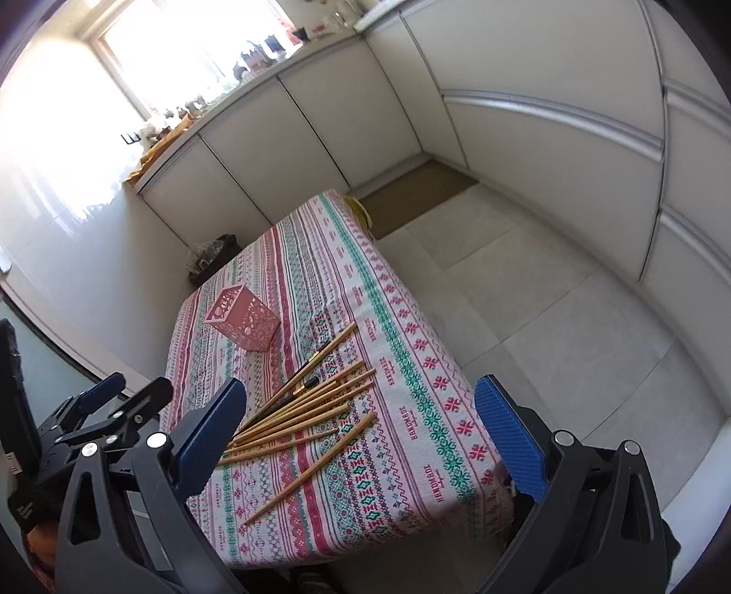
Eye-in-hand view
[request] How far is the spot at column 127, row 323 from where the picture was taken?
[reply] Looks like 25.2 in.
[request] How far is the spot at column 557, row 191 from where the picture was taken?
[reply] Looks like 20.7 in.
[request] How far is the spot at column 183, row 233 from where the picture was taken?
[reply] Looks like 43.8 in.
